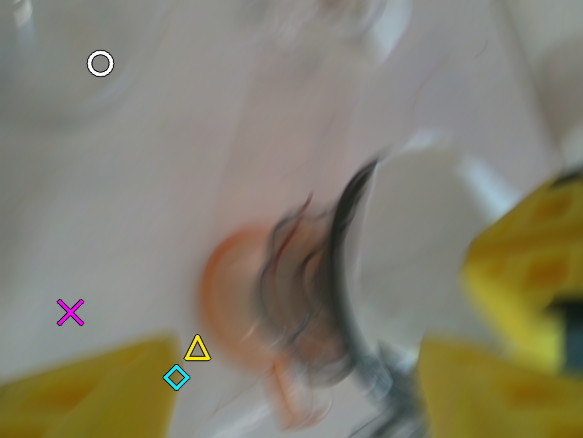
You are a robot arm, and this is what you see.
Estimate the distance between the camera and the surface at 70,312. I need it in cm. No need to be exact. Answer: 22 cm
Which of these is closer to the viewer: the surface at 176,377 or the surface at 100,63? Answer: The surface at 176,377
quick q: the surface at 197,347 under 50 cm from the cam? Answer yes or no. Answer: Yes
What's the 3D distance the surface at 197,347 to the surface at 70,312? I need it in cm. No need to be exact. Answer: 8 cm
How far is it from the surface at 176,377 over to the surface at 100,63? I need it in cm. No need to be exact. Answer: 25 cm
